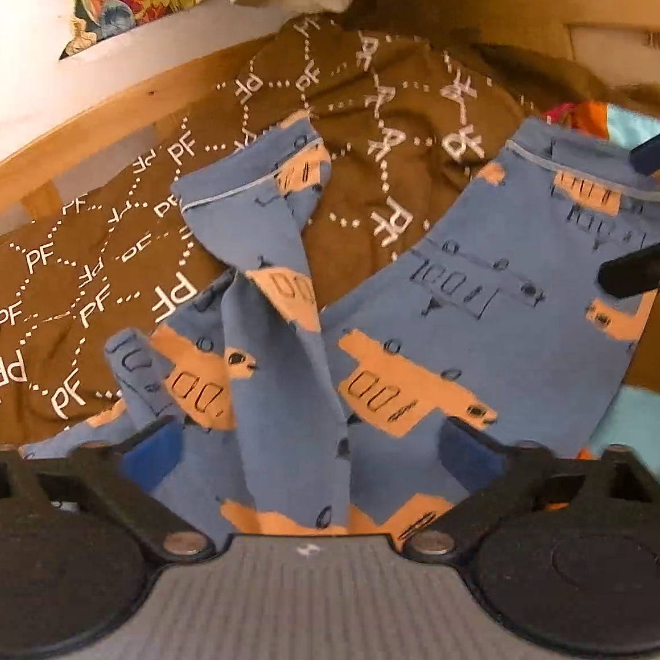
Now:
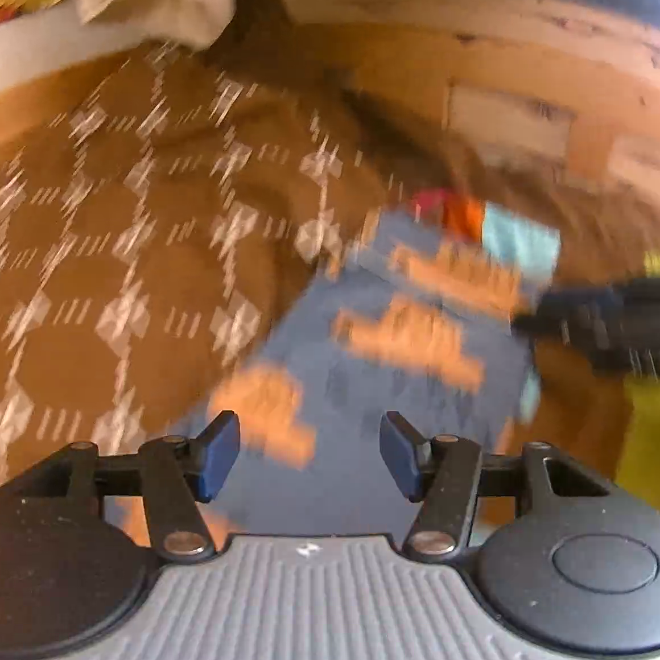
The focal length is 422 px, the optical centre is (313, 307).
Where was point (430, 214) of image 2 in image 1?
[560, 121]
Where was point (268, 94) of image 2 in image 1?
[402, 41]
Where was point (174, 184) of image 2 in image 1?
[332, 120]
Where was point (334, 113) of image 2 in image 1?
[466, 56]
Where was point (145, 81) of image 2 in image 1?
[297, 45]
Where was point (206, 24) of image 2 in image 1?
out of view
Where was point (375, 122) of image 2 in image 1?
[505, 62]
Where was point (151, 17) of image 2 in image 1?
out of view
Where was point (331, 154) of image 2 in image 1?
[466, 81]
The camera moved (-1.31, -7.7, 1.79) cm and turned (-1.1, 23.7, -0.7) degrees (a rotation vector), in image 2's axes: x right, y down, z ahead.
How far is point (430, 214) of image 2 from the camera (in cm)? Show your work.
Same point in image 1: (560, 121)
Lens distortion: too large to triangulate
Depth by eye ≈ 28.2 cm
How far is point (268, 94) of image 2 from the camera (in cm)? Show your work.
Same point in image 1: (402, 41)
Lens distortion: too large to triangulate
Depth by eye ≈ 29.5 cm
